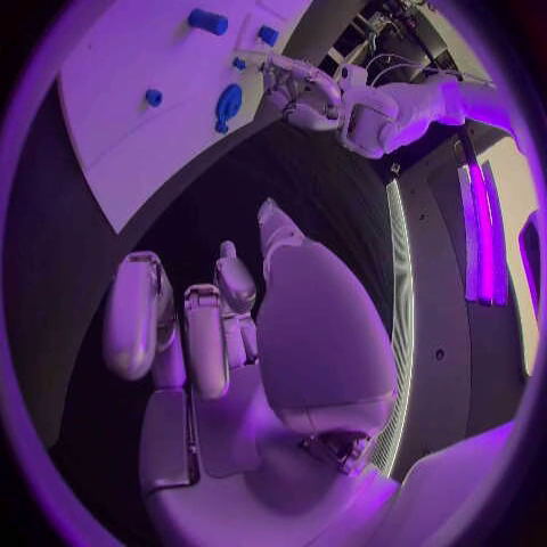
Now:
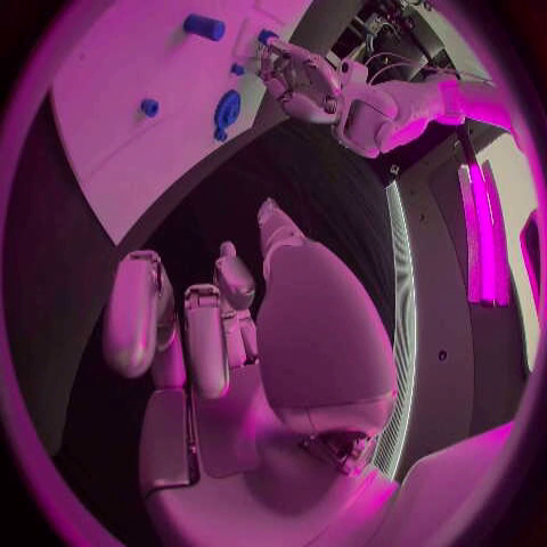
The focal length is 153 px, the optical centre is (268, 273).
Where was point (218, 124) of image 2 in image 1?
[219, 117]
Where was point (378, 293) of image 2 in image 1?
[378, 293]
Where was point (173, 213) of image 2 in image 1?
[174, 205]
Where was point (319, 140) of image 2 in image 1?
[320, 138]
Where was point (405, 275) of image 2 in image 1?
[404, 274]
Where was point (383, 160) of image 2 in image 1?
[385, 159]
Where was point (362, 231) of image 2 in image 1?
[362, 230]
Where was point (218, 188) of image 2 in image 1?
[218, 181]
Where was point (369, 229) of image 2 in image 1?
[369, 228]
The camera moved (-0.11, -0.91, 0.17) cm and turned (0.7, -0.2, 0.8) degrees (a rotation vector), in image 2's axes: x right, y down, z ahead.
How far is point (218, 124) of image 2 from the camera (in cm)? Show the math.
Match in image 1: (219, 117)
Lens distortion: too large to triangulate
Depth by eye ≈ 20.7 cm
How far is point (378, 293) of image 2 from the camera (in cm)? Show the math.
Match in image 1: (378, 293)
Lens distortion: too large to triangulate
Depth by eye ≈ 105.0 cm
